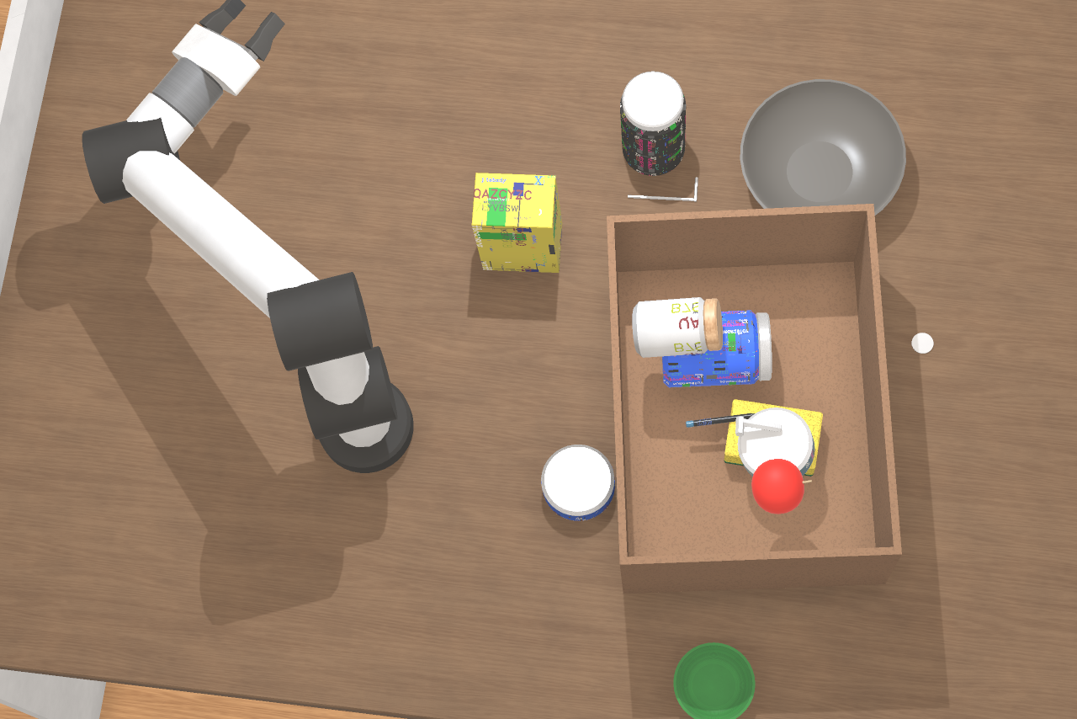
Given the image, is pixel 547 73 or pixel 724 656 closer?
pixel 724 656

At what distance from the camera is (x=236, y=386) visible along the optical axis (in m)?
2.408

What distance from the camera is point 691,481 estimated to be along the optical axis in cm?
233.6

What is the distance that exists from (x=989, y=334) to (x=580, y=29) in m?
0.634

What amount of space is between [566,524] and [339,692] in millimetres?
324

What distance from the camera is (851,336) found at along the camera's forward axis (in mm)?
2376

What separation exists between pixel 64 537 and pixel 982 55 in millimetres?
1260

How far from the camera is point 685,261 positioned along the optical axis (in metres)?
2.387

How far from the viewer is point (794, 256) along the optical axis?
7.809 ft

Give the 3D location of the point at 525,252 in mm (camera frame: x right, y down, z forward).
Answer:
(-15, -127, 2362)

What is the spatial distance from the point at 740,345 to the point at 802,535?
231 millimetres

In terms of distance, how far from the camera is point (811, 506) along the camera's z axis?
7.606 feet

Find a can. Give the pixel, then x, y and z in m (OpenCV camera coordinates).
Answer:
(777, 443), at (0.270, 0.095, 2.260)

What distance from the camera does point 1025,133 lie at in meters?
2.441

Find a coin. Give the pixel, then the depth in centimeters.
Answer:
(922, 343), 236.9 centimeters

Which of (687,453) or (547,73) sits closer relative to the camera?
(687,453)

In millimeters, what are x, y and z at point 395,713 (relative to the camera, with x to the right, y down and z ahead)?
(-163, 403, 2281)

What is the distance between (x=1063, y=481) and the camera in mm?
2312
